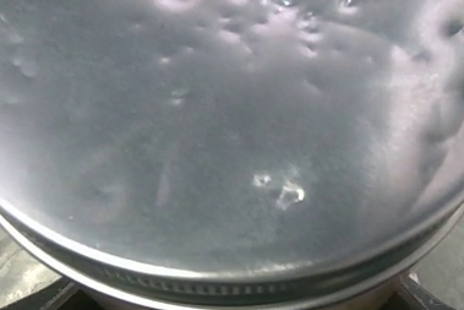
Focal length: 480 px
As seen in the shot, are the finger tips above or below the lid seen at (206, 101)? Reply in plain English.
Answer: The finger tips appear below the lid seen at (206, 101) in the shot.
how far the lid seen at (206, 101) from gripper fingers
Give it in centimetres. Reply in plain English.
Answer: From the end effector fingertips to the lid seen at (206, 101) it is 9.5 centimetres.
